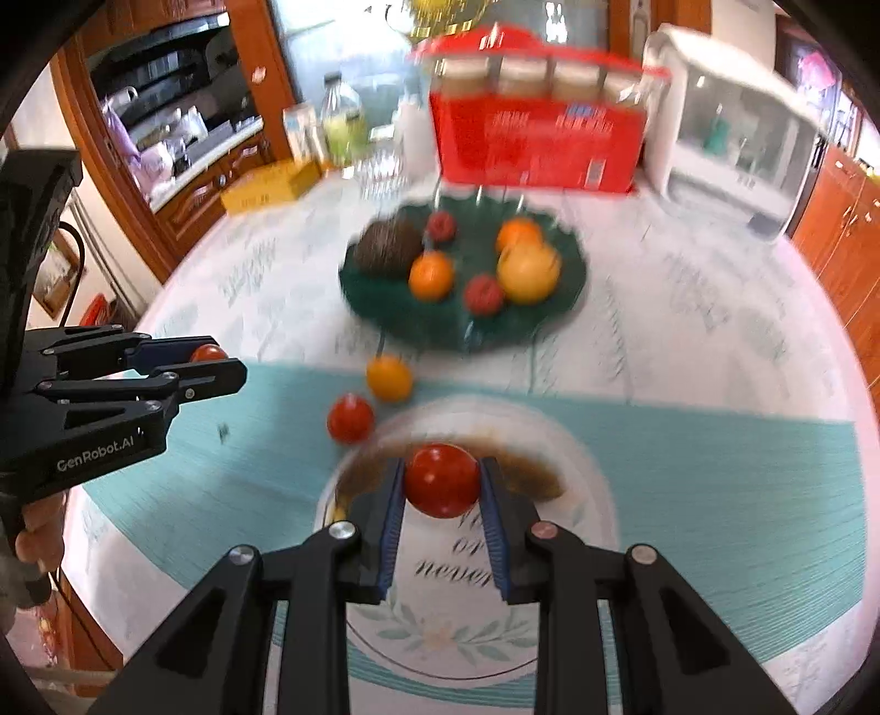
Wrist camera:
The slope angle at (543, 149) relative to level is 83°.
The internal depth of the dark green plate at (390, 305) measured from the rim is 1.8 cm.
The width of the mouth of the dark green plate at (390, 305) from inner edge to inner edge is 21.4 cm.
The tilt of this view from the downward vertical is 36°.
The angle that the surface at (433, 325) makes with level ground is 20°.
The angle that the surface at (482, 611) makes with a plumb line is 90°.
